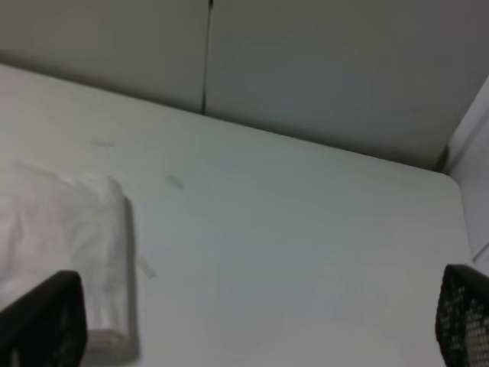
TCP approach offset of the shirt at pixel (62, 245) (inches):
13.9
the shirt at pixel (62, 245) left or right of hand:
left
